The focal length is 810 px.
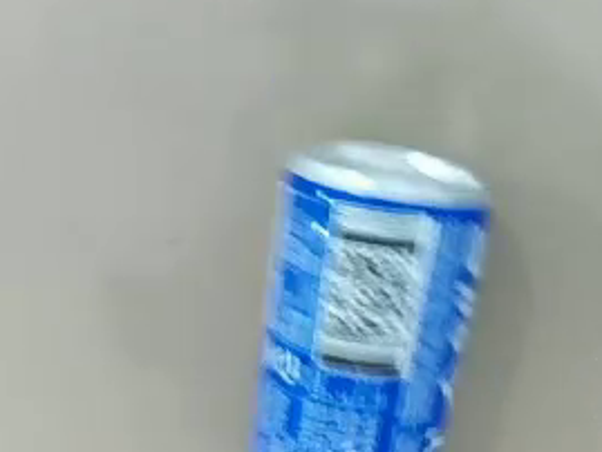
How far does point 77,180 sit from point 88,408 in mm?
76

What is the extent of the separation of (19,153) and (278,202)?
3.33 inches

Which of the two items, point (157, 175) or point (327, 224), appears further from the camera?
point (157, 175)

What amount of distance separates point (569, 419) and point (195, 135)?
0.469 feet

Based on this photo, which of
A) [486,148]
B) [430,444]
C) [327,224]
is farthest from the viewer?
[486,148]

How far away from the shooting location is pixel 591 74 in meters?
0.216

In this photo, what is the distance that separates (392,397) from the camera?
7.56 inches

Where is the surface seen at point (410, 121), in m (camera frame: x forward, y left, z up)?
(0.227, -0.031, 0.029)

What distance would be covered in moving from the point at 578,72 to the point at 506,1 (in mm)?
29

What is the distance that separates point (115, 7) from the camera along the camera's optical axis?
232mm

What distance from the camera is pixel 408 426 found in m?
0.196

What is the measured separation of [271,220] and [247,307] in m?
0.028

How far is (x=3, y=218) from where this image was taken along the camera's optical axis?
9.89 inches

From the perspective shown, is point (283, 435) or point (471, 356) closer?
point (283, 435)

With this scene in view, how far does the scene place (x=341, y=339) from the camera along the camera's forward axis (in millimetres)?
188

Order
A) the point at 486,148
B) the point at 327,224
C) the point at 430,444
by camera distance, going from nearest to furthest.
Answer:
the point at 327,224 → the point at 430,444 → the point at 486,148

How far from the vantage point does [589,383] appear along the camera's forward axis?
234 millimetres

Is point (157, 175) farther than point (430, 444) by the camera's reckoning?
Yes

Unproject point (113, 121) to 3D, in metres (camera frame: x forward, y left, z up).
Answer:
(0.239, 0.057, 0.031)

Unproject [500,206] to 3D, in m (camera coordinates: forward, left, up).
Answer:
(0.228, -0.057, 0.005)

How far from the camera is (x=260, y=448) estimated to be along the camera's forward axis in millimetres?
207

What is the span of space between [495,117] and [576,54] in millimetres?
29

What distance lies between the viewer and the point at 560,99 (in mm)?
219
